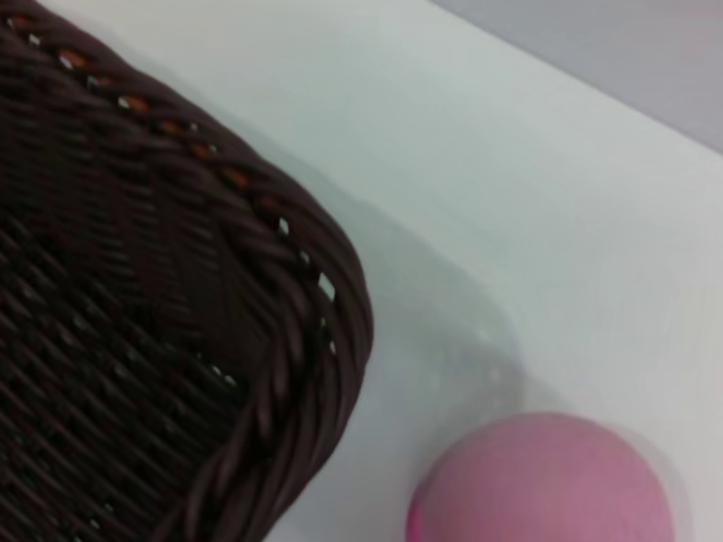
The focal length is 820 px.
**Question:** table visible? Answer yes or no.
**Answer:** yes

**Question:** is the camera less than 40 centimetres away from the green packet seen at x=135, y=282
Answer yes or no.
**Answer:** I don't see the green packet anywhere in the frame.

